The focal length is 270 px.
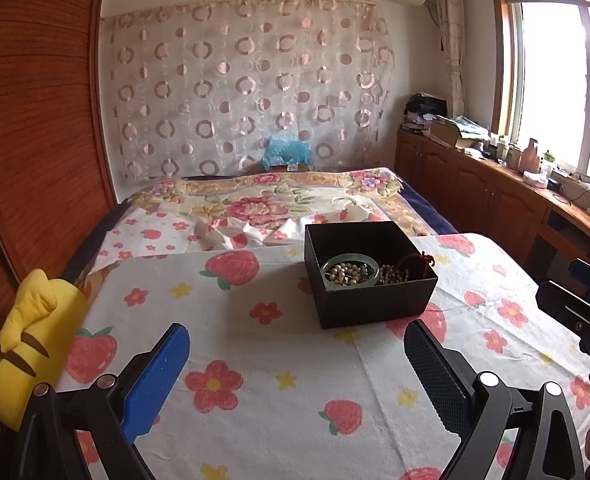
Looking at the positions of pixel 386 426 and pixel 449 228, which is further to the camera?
pixel 449 228

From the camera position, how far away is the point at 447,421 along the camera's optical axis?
61mm

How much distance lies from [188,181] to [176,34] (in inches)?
49.04

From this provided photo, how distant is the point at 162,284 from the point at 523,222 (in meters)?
1.521

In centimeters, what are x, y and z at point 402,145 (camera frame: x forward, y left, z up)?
(208.1, -92.8, 81.8)

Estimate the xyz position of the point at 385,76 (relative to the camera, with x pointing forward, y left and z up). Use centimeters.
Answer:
(181.6, -73.5, 135.3)

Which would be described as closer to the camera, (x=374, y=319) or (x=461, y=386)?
(x=461, y=386)

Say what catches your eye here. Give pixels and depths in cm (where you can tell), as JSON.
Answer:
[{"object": "wooden wardrobe", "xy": [36, 125]}, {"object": "pale green bangle", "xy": [350, 270]}, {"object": "black open box", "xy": [378, 303], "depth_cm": 25.9}, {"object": "floral blanket", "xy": [280, 199], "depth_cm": 123.8}, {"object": "strawberry-print cloth", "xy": [280, 388], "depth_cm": 21.3}, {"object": "yellow plush toy", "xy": [32, 344]}]

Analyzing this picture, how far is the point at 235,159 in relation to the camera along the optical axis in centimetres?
203.6

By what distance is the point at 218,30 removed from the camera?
1.466 metres

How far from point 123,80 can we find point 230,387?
2.264m

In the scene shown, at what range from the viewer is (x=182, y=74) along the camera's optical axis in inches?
62.78

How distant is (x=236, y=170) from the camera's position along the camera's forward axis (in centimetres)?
208.3

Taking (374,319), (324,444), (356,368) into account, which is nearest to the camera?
(324,444)

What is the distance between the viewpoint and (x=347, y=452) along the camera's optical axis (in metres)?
0.159

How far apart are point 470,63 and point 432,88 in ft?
1.603

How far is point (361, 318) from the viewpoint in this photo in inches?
10.56

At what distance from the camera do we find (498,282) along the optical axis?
1.069ft
